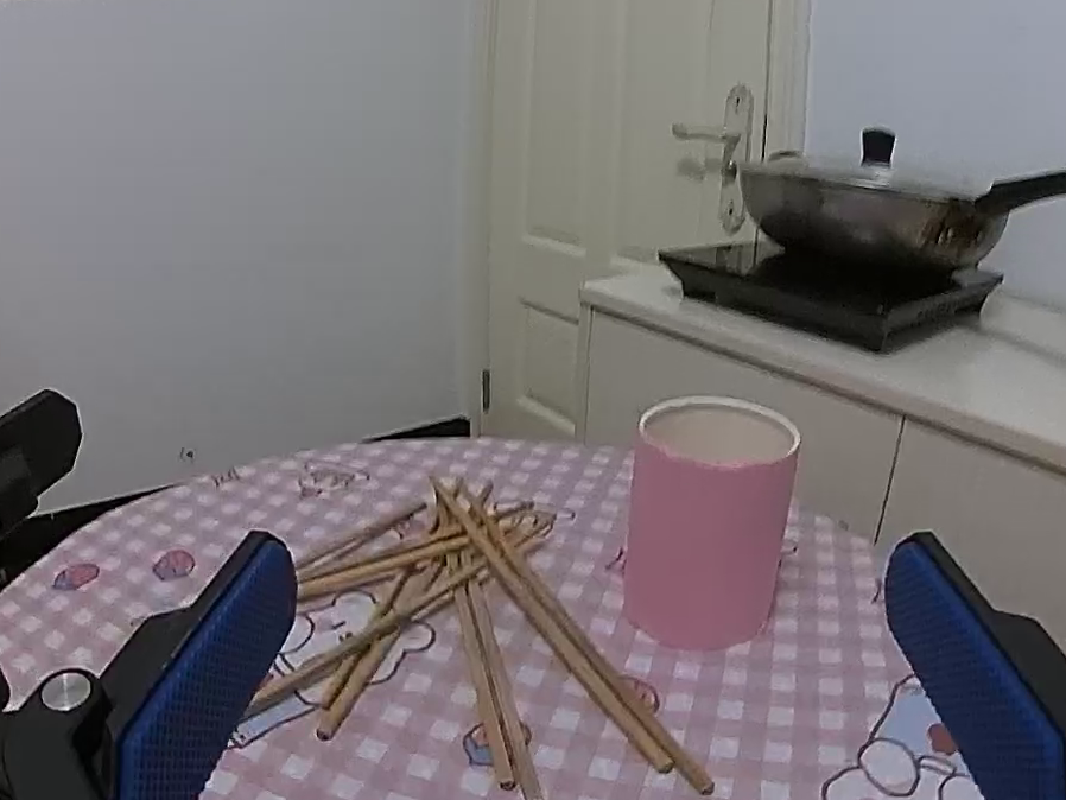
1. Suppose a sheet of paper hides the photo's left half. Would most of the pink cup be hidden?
No
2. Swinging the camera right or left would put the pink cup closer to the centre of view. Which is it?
Right
